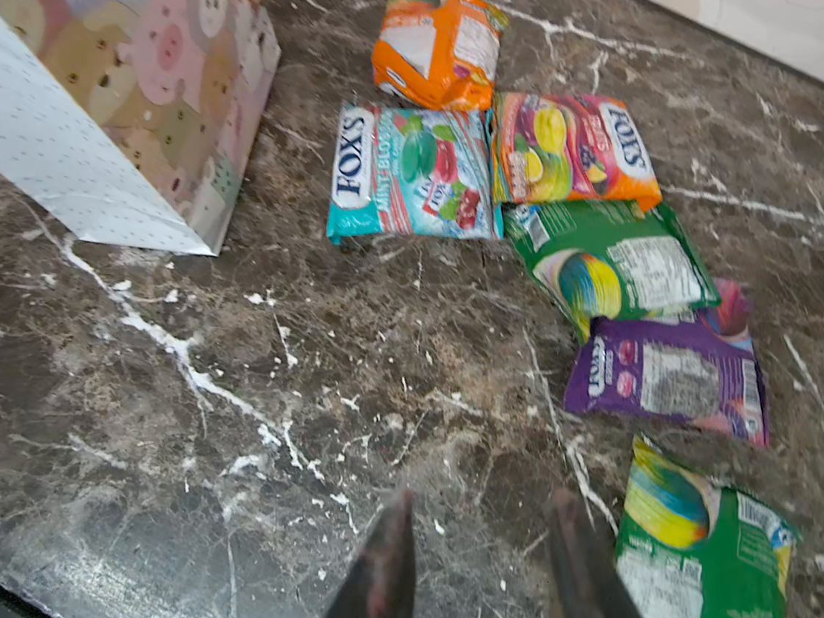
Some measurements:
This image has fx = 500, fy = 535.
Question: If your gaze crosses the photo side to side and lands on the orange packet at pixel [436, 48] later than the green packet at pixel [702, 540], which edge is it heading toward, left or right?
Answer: left

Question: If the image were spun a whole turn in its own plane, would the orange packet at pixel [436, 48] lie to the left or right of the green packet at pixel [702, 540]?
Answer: left

